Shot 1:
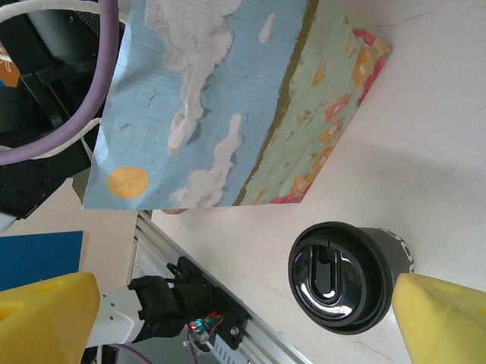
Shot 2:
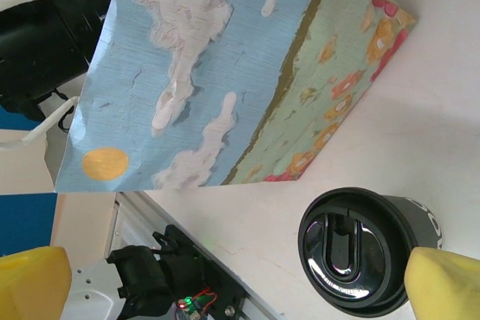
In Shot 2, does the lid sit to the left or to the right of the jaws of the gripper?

right

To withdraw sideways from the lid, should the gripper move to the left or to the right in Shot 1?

left

